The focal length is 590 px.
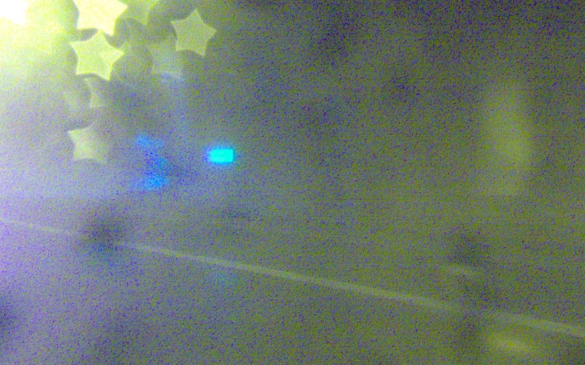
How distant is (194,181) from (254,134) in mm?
2743

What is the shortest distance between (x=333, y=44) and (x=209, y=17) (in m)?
3.81

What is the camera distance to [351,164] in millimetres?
12033

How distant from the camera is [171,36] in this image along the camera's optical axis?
16.0m

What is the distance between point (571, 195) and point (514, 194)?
2.99 ft

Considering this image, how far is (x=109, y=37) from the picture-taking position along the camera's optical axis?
700 inches

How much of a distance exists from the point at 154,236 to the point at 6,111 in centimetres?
1100

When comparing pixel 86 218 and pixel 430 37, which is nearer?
pixel 430 37

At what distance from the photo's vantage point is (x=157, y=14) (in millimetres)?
14894

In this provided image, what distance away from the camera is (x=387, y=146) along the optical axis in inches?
443

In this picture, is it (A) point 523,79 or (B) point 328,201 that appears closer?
(A) point 523,79

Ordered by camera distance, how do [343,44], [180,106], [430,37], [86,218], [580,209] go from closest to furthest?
[580,209] → [430,37] → [343,44] → [86,218] → [180,106]

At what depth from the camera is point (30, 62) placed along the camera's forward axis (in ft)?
65.2

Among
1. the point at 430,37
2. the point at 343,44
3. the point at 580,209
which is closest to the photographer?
the point at 580,209

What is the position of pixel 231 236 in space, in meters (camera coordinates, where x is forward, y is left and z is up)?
(10.80, 1.05, -0.93)

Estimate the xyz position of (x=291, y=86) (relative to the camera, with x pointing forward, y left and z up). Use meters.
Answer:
(13.20, 0.01, 2.10)

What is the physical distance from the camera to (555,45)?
28.1ft

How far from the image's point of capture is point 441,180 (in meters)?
10.3

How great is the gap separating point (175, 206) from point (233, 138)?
2.31m

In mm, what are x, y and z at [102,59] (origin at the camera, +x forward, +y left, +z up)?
(19107, 5896, 3783)

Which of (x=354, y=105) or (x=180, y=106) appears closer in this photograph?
(x=354, y=105)

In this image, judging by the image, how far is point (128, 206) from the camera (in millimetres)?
16180

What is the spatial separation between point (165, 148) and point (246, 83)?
4.44m
